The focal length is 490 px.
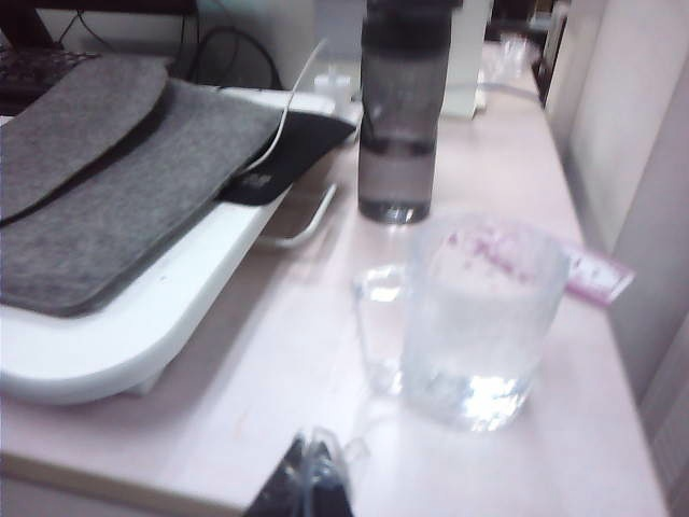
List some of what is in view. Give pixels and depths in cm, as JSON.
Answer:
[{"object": "mug", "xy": [479, 324], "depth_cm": 22.5}, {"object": "grey felt sleeve", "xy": [109, 173], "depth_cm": 36.6}]

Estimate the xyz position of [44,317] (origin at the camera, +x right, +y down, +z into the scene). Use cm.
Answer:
(-16.1, 3.0, 25.7)

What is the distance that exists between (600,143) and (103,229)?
0.51m

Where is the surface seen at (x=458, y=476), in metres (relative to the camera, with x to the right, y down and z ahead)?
(0.053, 0.109, 0.247)

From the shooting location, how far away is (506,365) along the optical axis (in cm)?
24.1

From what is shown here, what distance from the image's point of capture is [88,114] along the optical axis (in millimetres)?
413

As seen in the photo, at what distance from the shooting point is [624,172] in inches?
17.71

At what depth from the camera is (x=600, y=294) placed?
355mm

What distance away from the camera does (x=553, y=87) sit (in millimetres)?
746

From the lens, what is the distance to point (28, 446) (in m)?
0.26

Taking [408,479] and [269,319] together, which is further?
[269,319]

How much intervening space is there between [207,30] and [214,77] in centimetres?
5.8

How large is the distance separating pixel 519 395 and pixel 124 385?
0.20 metres

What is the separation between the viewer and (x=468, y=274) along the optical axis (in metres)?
0.28

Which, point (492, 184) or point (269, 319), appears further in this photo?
point (492, 184)

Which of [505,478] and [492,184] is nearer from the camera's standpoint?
[505,478]

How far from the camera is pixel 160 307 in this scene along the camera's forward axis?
0.27 meters

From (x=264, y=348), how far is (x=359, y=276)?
0.329ft
